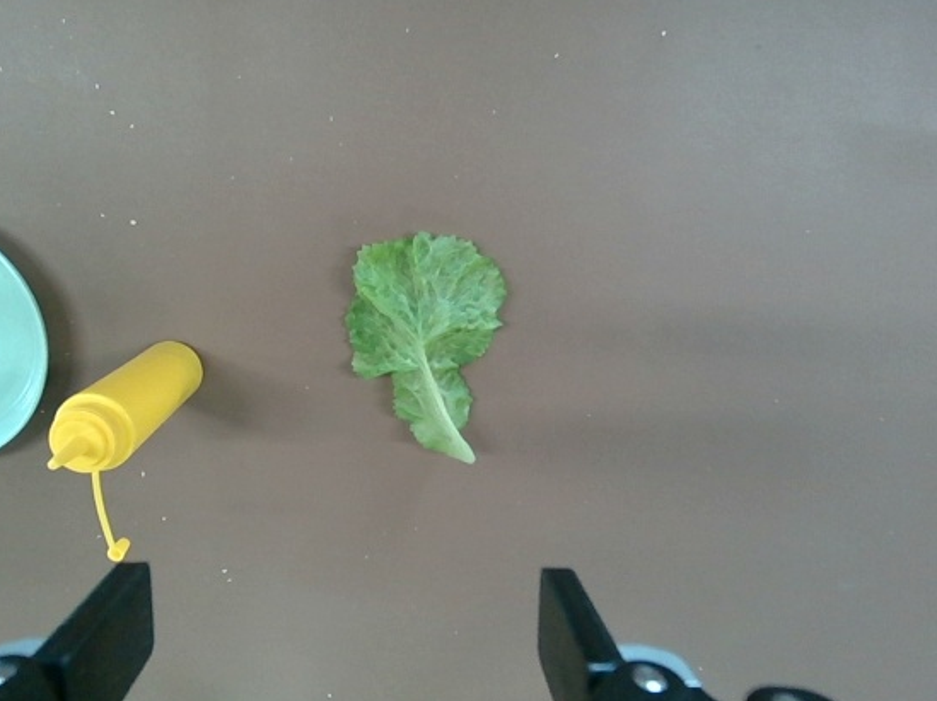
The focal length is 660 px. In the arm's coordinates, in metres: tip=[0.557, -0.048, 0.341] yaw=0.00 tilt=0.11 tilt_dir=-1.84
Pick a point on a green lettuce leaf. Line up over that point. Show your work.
Green lettuce leaf: at (422, 321)
Spot straight below the gripper: (389, 324)
Gap right in the picture ≈ 0.024 m
Gap up in the picture ≈ 0.004 m
Picture right, in the arm's axes = (cos(yaw), sin(yaw)) = (cos(0.00), sin(0.00)) = (1.000, 0.000)
Picture up, in the arm's axes = (-sin(yaw), cos(yaw)) = (0.000, 1.000)
Move = gap right × picture right + gap up × picture up = 0.024 × (1.000, 0.000) + 0.004 × (0.000, 1.000) = (0.024, 0.004) m
Goal = tip + move = (0.557, -0.048) + (0.024, 0.004) = (0.581, -0.044) m
Length of the move = √(0.024² + 0.004²) = 0.024 m
Lined up before moving (within 0.02 m)? 0.024 ≥ 0.02, so no
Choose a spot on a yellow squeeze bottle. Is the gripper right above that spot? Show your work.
Yellow squeeze bottle: at (104, 420)
Spot straight below the gripper: (389, 324)
Gap right in the picture ≈ -0.155 m
Gap up in the picture ≈ -0.028 m
Picture right, in the arm's axes = (cos(yaw), sin(yaw)) = (cos(0.00), sin(0.00)) = (1.000, 0.000)
Picture up, in the arm's axes = (-sin(yaw), cos(yaw)) = (0.000, 1.000)
Move = gap right × picture right + gap up × picture up = -0.155 × (1.000, 0.000) + (-0.028) × (0.000, 1.000) = (-0.155, -0.028) m
Goal = tip + move = (0.557, -0.048) + (-0.155, -0.028) = (0.402, -0.076) m
Length of the move = √((-0.155)² + (-0.028)²) = 0.158 m
Lined up (within 0.02 m)? 0.158 ≥ 0.02, so no
